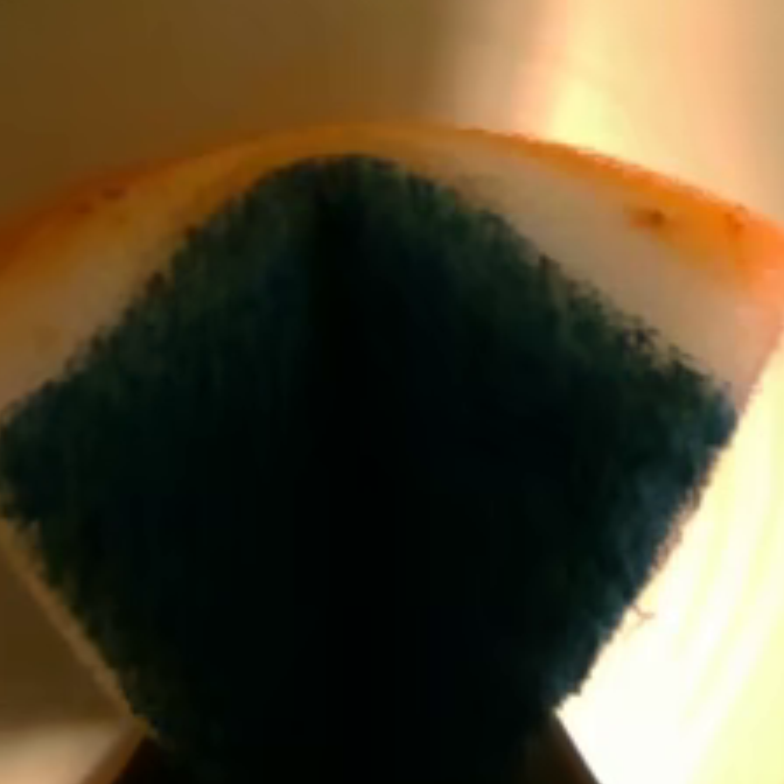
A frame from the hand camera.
Would you say the green sponge at [348, 477] is wider than 6 cm? Nope
